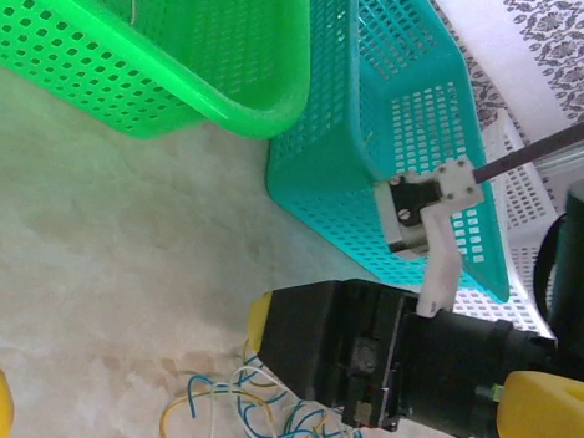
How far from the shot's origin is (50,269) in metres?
0.232

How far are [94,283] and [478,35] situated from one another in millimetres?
605

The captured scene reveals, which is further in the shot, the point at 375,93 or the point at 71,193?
the point at 375,93

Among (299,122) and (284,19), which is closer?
(284,19)

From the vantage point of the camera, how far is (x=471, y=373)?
0.210m

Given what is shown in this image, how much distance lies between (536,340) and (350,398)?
0.267 ft

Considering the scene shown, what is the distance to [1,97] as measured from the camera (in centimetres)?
23.7

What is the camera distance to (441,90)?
0.612 m

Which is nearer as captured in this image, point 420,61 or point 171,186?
point 171,186

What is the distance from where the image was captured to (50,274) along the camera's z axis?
0.231m

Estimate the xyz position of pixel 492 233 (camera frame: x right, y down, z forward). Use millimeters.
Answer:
(193, 14, 490)

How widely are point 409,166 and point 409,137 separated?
43 millimetres

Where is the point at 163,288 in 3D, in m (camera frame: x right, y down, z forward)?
(-0.075, 0.041, 0.283)

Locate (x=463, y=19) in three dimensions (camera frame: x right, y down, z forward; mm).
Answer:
(218, -254, 637)

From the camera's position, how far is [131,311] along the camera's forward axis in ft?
0.856

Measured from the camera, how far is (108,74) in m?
0.224

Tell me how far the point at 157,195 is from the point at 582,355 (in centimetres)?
23.0

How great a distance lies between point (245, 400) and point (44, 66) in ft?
0.734

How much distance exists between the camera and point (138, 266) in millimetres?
274

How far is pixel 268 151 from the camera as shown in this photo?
41.1 centimetres

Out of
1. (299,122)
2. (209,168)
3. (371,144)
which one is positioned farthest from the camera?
(371,144)

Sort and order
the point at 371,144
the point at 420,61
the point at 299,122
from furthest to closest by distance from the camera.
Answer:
the point at 420,61, the point at 371,144, the point at 299,122

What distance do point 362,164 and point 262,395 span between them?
161 mm
